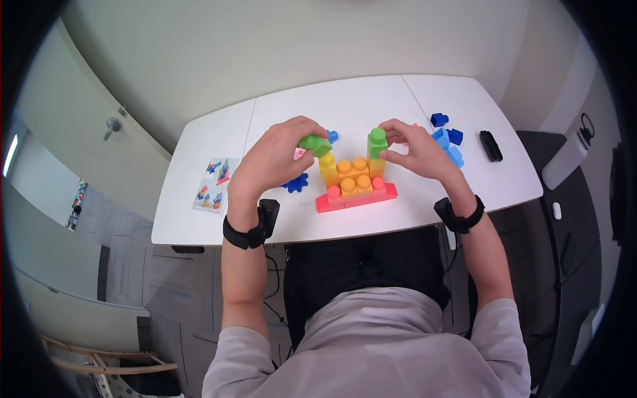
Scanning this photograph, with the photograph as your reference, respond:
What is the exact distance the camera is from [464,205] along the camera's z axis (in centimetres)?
26.6

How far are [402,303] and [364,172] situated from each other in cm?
29.1

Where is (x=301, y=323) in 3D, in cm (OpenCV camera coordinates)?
(-3.9, 35.6, 48.0)

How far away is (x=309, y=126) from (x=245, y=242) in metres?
0.198

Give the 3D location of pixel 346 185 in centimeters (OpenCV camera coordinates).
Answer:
(6.4, -1.8, 41.2)

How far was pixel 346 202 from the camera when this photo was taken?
454 millimetres

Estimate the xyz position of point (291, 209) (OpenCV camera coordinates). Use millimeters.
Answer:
(-59, 38, 510)

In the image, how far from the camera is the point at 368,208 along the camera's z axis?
0.468 metres

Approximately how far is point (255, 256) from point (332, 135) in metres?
0.384

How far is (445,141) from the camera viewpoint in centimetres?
46.7

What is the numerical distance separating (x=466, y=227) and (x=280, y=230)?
408 mm

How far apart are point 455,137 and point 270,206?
55.0 cm

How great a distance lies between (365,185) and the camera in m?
0.404

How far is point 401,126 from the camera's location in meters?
0.311

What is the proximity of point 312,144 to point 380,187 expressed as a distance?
7.41 inches

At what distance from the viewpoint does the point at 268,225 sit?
0.352 m

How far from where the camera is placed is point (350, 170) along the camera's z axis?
412 mm

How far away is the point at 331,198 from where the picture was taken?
1.448 feet
